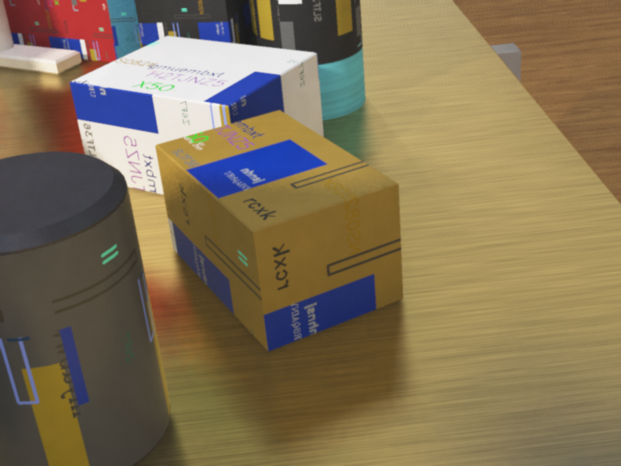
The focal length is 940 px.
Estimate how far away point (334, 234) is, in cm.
41.0
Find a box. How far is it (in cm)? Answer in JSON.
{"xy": [187, 98], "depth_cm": 52.3}
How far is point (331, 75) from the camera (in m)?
0.638
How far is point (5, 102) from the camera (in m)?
0.737
